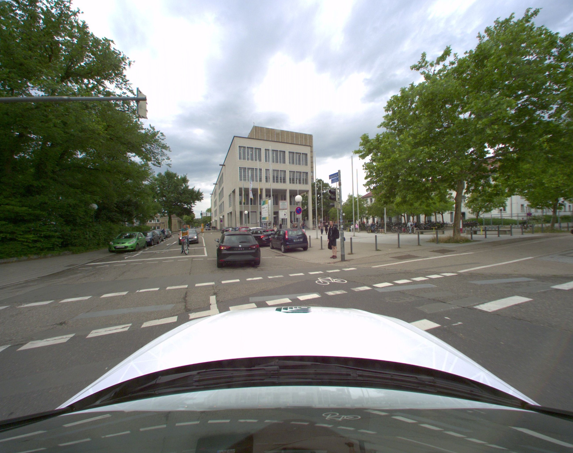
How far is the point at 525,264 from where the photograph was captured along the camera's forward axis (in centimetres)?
752

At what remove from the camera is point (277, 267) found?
8441mm

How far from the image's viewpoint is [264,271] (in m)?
7.59

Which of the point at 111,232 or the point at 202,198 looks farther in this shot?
the point at 202,198

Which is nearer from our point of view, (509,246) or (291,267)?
(291,267)

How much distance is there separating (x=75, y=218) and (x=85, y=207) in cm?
163

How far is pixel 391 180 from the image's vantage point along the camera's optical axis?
1235cm

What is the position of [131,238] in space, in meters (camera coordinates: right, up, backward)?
(-13.21, -0.96, -18.61)

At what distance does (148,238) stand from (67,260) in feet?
27.7

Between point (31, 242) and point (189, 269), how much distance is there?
11.9 metres

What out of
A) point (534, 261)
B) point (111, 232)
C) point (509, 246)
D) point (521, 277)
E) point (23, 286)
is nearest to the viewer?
point (521, 277)

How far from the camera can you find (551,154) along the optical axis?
36.4 feet

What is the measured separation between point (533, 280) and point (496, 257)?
423cm

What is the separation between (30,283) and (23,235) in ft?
26.7

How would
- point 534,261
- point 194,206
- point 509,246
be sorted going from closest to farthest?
point 534,261, point 509,246, point 194,206

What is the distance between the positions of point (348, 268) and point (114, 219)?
2727 cm

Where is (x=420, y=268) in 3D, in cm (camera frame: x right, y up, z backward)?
(465, -143, -736)

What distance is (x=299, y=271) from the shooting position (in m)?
7.50

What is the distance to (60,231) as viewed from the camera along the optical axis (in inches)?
564

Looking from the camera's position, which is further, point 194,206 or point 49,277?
point 194,206

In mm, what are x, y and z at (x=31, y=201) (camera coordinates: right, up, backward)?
(-14821, 1438, -12788)

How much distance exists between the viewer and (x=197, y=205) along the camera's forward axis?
63.2 m

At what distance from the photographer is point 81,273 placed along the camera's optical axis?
869 centimetres
